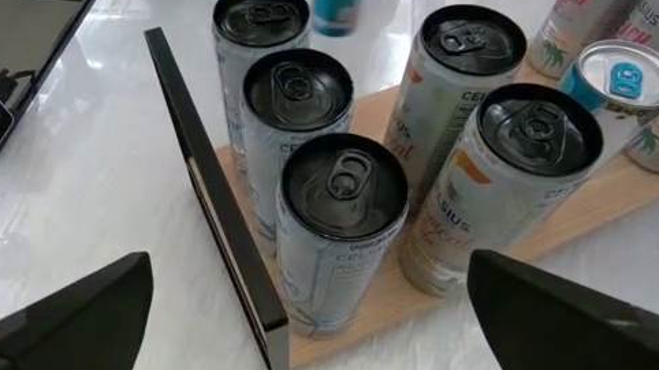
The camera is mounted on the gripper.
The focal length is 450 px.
Quick check: width of the white canned beverage at pixel (527, 150)?
Answer: Looks like 6 cm.
Give me the range from the camera to the white canned beverage at pixel (527, 150).
Answer: Approximately 20 cm.
Depth reading at the black-topped can at pixel (260, 12)?
Answer: I'd say 25 cm.
Where along the depth axis is the light wooden board at pixel (624, 186), counting from the camera?
Answer: Looks like 36 cm.
